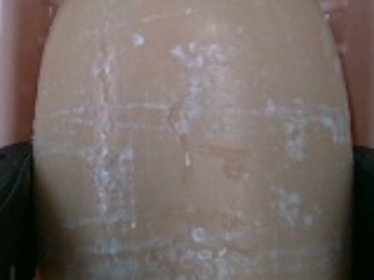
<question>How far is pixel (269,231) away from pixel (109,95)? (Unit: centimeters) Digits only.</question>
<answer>3.0</answer>
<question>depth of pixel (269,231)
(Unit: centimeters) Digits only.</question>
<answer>7.4</answer>
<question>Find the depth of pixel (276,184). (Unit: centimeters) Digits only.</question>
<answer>7.4</answer>
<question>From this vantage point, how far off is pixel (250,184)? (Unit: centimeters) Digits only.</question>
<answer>7.3</answer>
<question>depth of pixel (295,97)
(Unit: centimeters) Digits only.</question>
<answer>7.5</answer>
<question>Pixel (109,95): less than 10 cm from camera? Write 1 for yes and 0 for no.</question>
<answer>1</answer>
